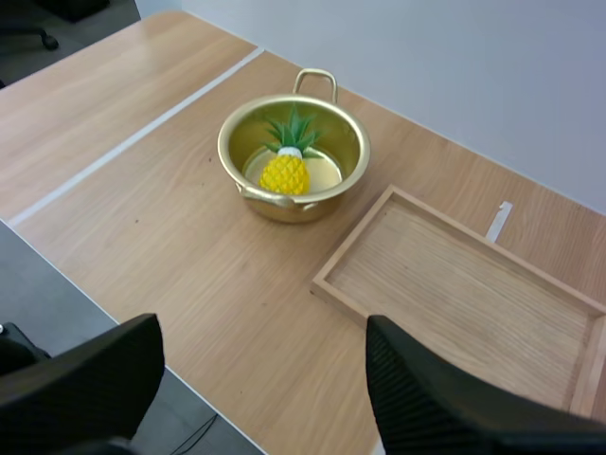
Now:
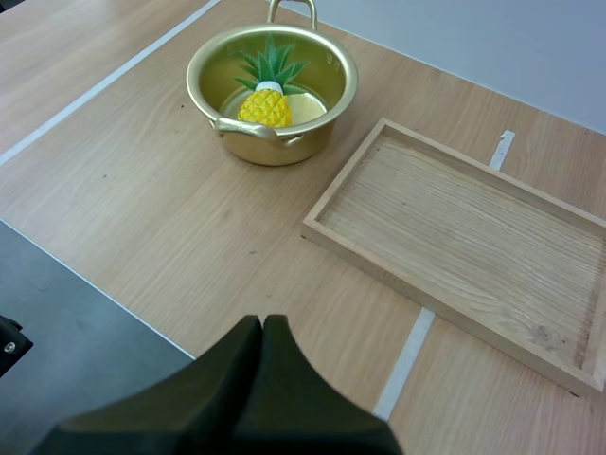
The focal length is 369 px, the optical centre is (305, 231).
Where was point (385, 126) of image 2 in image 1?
[393, 193]
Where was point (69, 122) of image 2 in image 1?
[108, 168]
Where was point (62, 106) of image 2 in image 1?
[103, 153]
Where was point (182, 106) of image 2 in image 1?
[209, 160]
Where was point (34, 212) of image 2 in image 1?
[71, 252]
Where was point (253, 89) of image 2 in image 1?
[275, 152]
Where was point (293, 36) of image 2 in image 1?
[314, 107]
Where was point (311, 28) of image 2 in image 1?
[332, 101]
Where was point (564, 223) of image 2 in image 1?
[553, 296]
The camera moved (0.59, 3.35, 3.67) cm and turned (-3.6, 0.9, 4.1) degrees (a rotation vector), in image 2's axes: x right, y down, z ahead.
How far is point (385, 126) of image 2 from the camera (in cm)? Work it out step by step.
In image 1: (393, 193)
Lens distortion: small
With the camera's turn undone = (393, 193) rotated by (3.6, -0.9, -4.1) degrees = (384, 164)
Parallax in y = 164 - 126 = 38 px
Pixels from centre = 164 - 231 = -67 px
Depth = (focal length * move down - pixels from centre * move ahead) / parallax = (369 * 3.35 - (-67) * 3.67) / 38 = (1236.15 - (-245.89)) / 38 = 1482.04 / 38 = 39.0 cm
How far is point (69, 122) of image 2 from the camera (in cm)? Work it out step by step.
In image 1: (108, 168)
Lens distortion: small
With the camera's turn undone = (108, 168) rotated by (3.6, -0.9, -4.1) degrees = (93, 158)
Parallax in y = 158 - 122 = 36 px
Pixels from centre = 158 - 231 = -73 px
Depth = (focal length * move down - pixels from centre * move ahead) / parallax = (369 * 3.35 - (-73) * 3.67) / 36 = (1236.15 - (-267.91)) / 36 = 1504.06 / 36 = 41.8 cm
